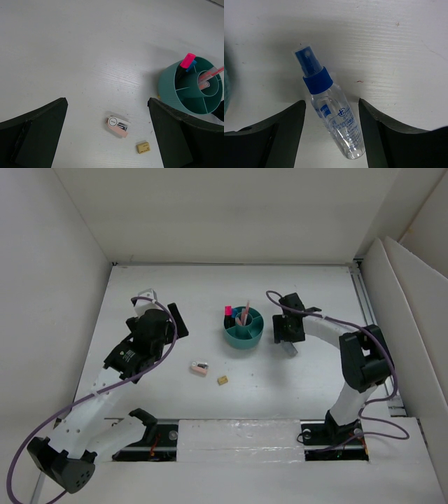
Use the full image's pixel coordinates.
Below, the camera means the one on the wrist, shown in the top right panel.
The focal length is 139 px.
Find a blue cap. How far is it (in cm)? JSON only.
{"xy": [317, 81], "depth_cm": 11.6}
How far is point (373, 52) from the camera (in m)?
0.13
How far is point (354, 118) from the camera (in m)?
0.15
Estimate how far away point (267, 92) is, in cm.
14.8
